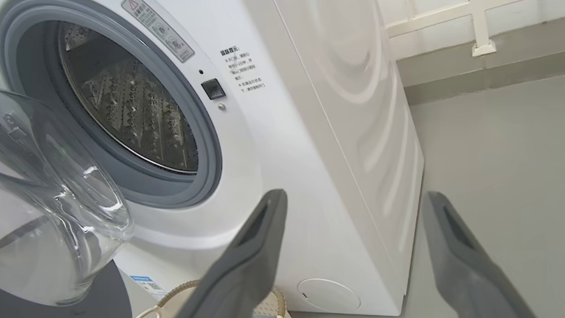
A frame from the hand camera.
Please give distance of point x=128, y=191 from point x=311, y=276. (Unit: cm) Leave out the unit. Answer: 32.0
Please give distance of point x=103, y=148 from point x=438, y=9. (Unit: cm) Leave out the unit. Answer: 93.6
Please give distance of point x=401, y=133 from point x=448, y=171. (Unit: cm) Leave out the unit. Answer: 20.9
Estimate the distance from the camera to point x=103, y=148. (Unit: cm) Leave out the unit. Answer: 62.9
Between point x=128, y=191 and point x=216, y=289, which is further from where the shot was taken? Answer: point x=128, y=191
So which is further, point x=311, y=276 or point x=448, y=171? Answer: point x=448, y=171
